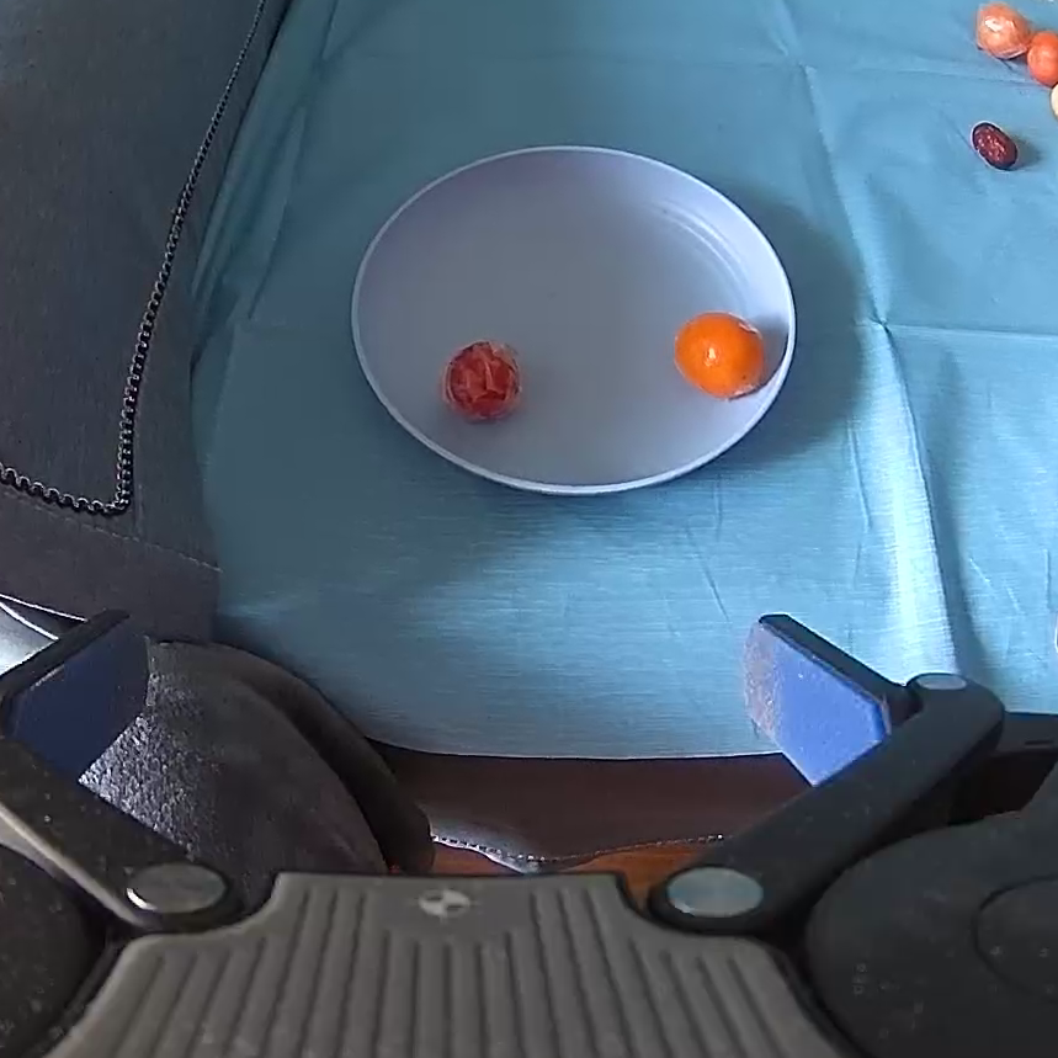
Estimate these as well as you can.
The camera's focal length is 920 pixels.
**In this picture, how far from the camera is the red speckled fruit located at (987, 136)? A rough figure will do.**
Approximately 46 cm.

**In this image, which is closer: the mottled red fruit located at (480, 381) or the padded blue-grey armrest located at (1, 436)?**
Pretty sure it's the padded blue-grey armrest.

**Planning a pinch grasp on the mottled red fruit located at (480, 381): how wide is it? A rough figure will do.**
Roughly 3 cm.

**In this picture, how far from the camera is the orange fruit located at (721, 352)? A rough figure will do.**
Somewhere near 38 cm.

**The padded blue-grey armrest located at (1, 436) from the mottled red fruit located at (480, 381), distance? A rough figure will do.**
Straight line: 19 cm.

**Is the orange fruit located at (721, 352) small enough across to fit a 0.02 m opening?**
Nope.

